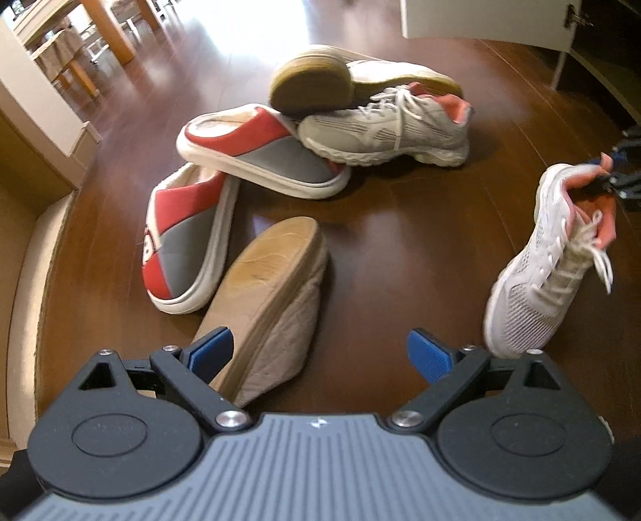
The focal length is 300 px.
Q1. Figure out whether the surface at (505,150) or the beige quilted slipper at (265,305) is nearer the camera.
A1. The nearer one is the beige quilted slipper at (265,305).

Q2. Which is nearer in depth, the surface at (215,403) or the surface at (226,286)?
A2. The nearer one is the surface at (215,403).

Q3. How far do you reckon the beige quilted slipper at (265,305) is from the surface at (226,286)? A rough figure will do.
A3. Somewhere around 71 millimeters.

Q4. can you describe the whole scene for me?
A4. several slippers and a couple of light sneakers with pinkish linings lie scattered on a shiny brown floor, some of them tipped on their sides. a black and grey gripper with blue pads fills the bottom of the view, and part of another dark gripper is at the sneaker on the right. an open white cabinet door is at the top right, and some wooden furniture legs are at the top left.

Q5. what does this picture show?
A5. a gripper is held over a dark wooden floor with a scattered bunch of slippers and sneakers on it.

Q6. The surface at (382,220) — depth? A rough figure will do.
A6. I'd say 380 millimeters.

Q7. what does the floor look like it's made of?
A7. dark brown wood planks

